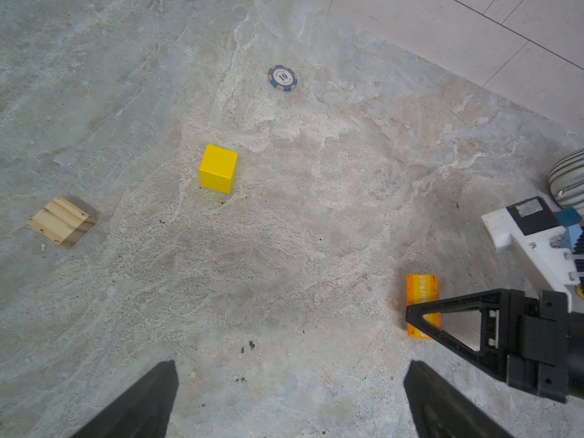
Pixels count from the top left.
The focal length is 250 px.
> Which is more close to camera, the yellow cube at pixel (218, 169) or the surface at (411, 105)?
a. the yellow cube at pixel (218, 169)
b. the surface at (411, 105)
a
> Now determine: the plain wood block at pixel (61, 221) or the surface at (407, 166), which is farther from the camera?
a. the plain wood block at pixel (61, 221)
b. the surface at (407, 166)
b
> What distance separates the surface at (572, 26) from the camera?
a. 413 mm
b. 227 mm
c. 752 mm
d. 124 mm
a
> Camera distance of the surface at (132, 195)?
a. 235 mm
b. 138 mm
a
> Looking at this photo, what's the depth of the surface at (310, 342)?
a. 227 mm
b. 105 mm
a
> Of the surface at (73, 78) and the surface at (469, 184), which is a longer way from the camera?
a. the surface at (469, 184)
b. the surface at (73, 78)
a
